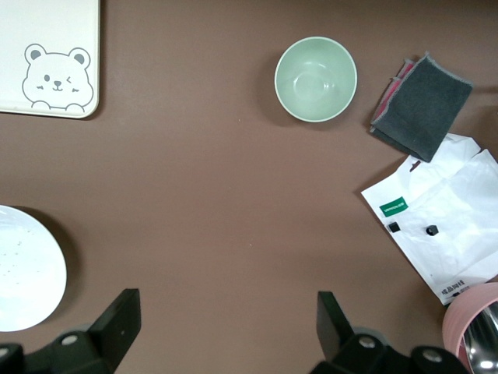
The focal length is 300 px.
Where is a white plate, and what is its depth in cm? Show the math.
Pixel: (32, 259)
Opposite edges: (33, 217), (33, 325)
Size in pixels = 325 − 217 = 108 px
Physical size ≈ 19.0 cm
Distance from the camera = focal length × physical size / size in pixels = 300 × 19.0 / 108 = 52.8 cm
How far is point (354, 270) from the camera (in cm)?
54.0
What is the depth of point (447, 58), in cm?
48.6
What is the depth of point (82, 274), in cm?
54.0
